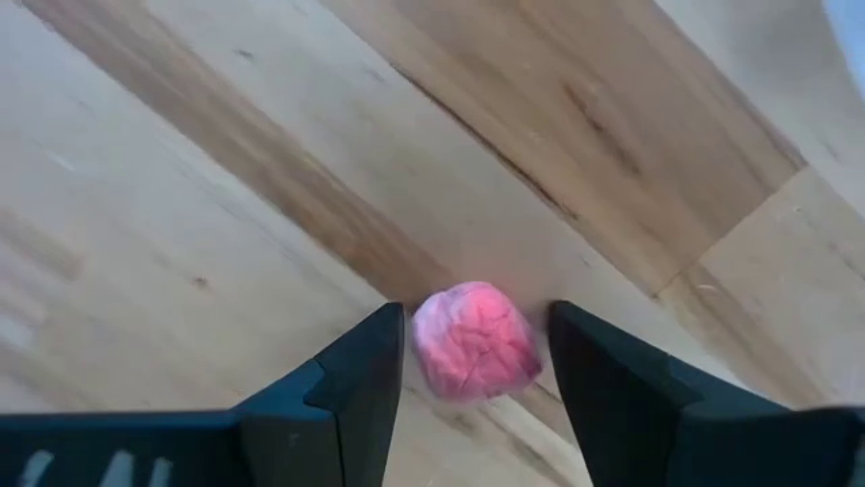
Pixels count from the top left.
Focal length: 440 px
> Depth of the cloth located at [473, 337] from the viewer?
A: 10 centimeters B: 15 centimeters C: 6 centimeters D: 22 centimeters
A
> Does the cloth located at [473, 337] fit in 5 centimeters of space side to side?
A: No B: Yes
B
